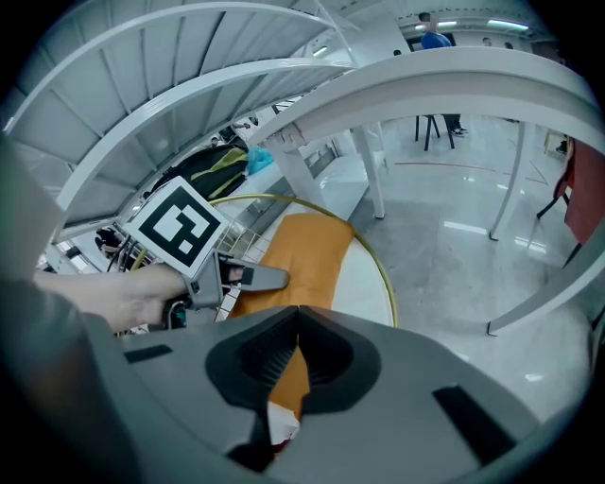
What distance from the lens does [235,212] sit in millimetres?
402

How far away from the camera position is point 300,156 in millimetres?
339

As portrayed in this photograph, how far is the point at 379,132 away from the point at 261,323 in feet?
5.487

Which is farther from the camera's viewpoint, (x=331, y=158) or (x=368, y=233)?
(x=331, y=158)

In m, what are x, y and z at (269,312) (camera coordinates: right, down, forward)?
(-0.023, 0.053, 0.094)

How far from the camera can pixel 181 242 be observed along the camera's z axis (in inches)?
3.74

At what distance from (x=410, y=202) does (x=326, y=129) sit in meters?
0.992

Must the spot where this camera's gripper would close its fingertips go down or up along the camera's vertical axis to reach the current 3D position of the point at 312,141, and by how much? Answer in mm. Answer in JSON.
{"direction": "up", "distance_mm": 245}

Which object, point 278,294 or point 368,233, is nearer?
point 278,294

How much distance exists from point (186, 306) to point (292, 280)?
5.59 inches

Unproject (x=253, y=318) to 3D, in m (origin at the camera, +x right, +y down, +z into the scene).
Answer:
(-0.031, 0.051, 0.083)

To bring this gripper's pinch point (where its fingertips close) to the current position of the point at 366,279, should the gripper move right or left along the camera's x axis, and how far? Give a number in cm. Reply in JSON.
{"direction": "right", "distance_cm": 13.7}

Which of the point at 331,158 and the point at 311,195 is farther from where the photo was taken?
the point at 331,158

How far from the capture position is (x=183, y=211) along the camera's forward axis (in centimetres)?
9.8

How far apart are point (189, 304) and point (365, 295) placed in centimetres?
27.0

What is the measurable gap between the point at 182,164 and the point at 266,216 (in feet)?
2.530

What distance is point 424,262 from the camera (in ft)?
1.953

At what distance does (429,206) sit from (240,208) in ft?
3.676

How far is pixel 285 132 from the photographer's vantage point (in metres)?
0.260

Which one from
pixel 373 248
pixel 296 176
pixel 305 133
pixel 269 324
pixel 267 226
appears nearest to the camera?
pixel 269 324

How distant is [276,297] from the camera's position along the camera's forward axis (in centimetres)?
19.5

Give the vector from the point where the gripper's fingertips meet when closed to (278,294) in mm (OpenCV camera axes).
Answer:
(-27, 28, 90)

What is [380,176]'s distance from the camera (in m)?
1.203

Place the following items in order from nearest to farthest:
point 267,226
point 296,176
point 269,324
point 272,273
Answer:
point 269,324 → point 272,273 → point 296,176 → point 267,226

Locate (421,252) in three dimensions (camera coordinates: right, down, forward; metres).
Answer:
(0.643, 0.077, 0.635)

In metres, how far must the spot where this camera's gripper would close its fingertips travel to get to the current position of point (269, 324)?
0.032

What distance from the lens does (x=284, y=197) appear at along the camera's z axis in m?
0.399
